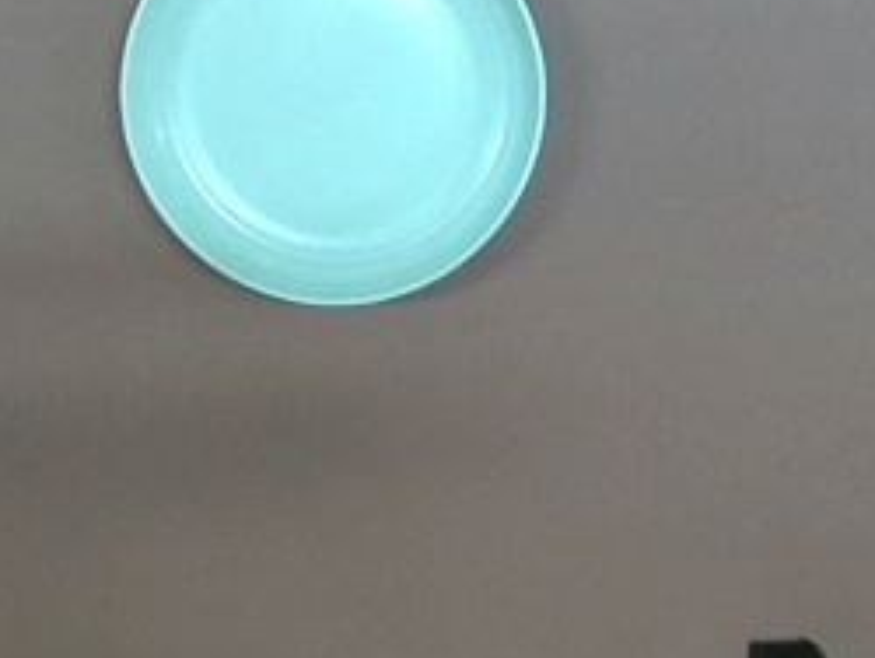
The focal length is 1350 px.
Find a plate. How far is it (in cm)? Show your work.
Pixel: (330, 54)
Opposite edges: (120, 92), (544, 92)
Apparent size = 544 − 120 = 424 px
Physical size ≈ 19.8 cm
Distance from the camera = focal length × physical size ÷ apparent size = 1350 × 19.8 ÷ 424 = 63.0 cm
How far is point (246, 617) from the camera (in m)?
0.689
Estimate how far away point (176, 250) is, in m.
0.664
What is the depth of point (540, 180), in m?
0.657
